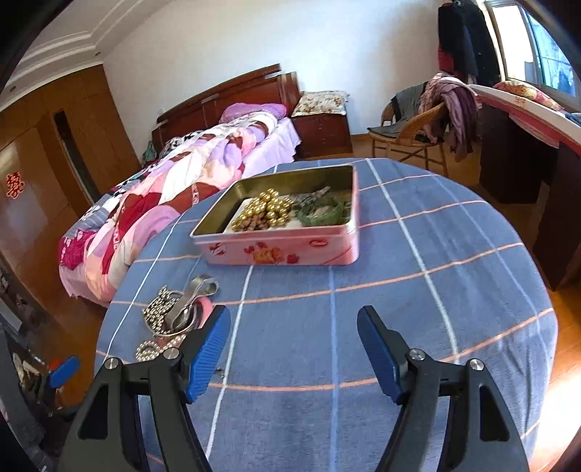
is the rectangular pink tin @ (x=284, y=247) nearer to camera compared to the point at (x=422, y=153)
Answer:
yes
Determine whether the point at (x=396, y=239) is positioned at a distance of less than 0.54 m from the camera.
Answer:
yes
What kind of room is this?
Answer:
Bedroom
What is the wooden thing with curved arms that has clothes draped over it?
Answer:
It is a wooden armchair.
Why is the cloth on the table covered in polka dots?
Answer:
The cloth doesn't have polka dots; it has a pattern of crossing stripes.
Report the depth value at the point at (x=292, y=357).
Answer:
about 0.162 m
